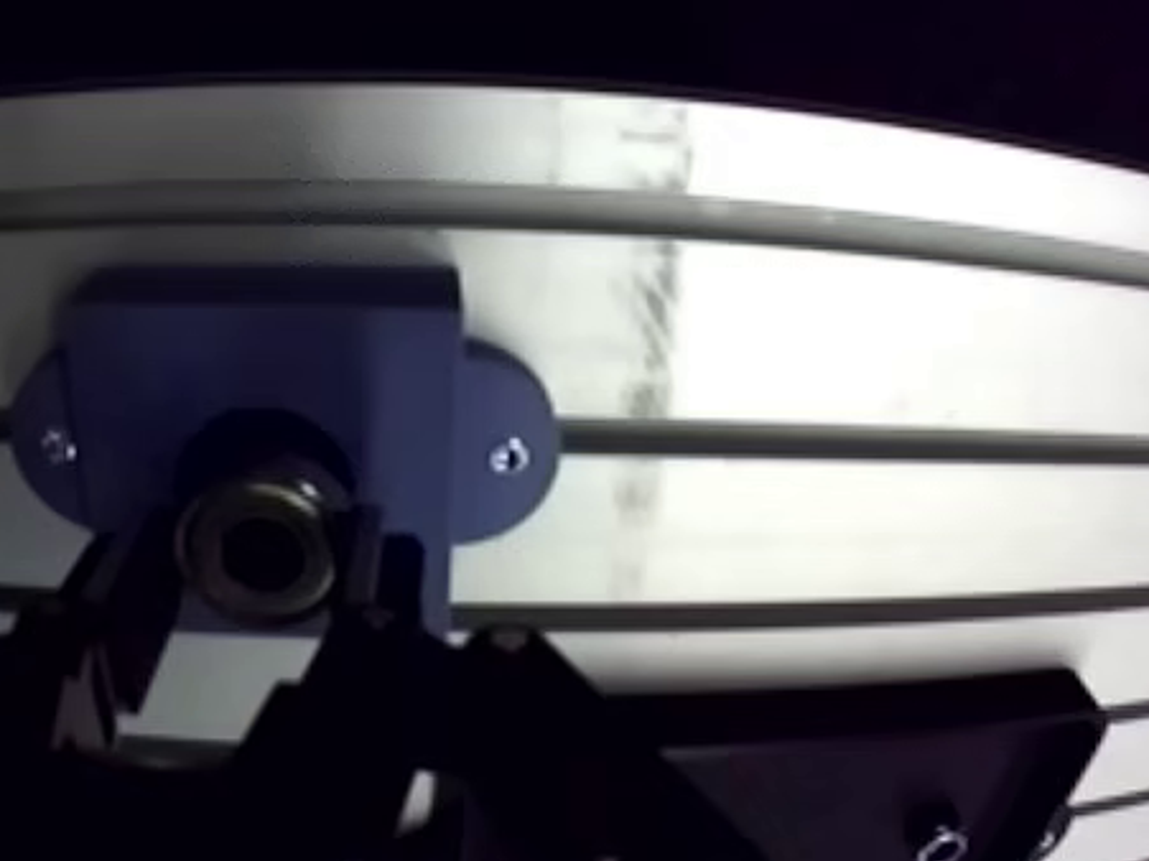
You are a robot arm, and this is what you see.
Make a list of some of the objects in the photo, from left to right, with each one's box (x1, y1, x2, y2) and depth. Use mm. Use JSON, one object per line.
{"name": "blue mounting block", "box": [10, 265, 560, 629], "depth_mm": 182}
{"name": "metal cylindrical fitting", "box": [176, 476, 336, 627], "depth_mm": 179}

